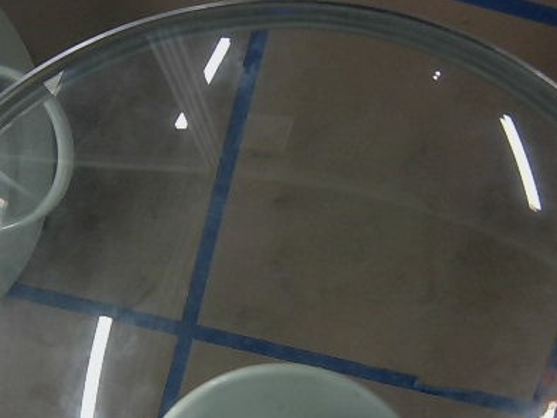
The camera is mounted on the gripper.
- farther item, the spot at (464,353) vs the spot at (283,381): the spot at (464,353)
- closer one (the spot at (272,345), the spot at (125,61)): the spot at (125,61)
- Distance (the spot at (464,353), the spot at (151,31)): 254 mm
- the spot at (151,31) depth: 195 mm
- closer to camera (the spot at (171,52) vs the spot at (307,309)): the spot at (171,52)
